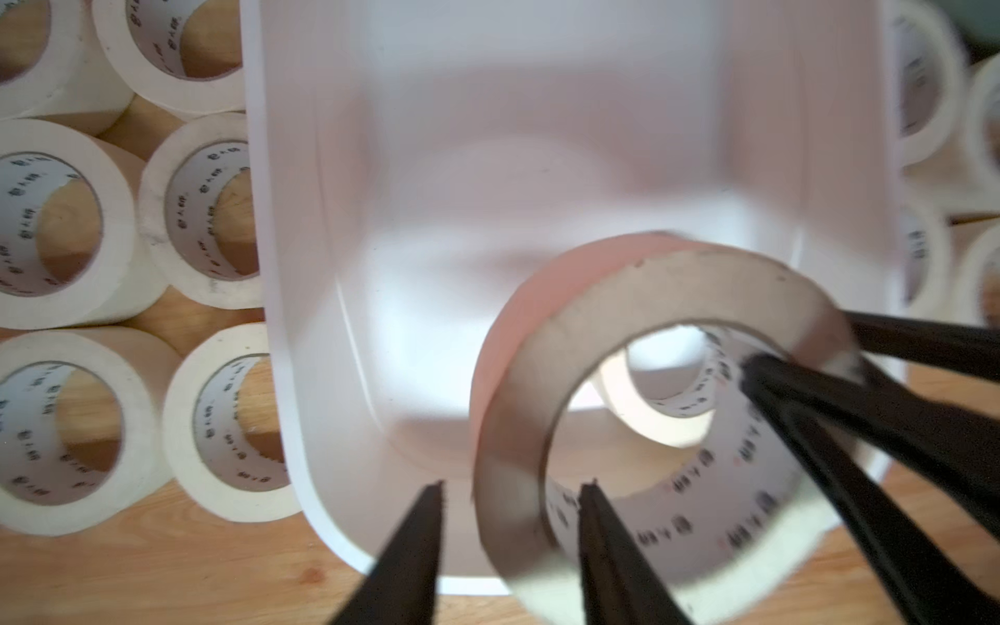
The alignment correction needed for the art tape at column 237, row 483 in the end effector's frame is 169 mm left and 107 mm down.
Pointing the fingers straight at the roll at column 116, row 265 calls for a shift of 235 mm left and 11 mm up.
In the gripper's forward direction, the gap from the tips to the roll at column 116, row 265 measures 135 mm.
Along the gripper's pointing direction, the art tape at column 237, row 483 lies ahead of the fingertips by 87 mm.
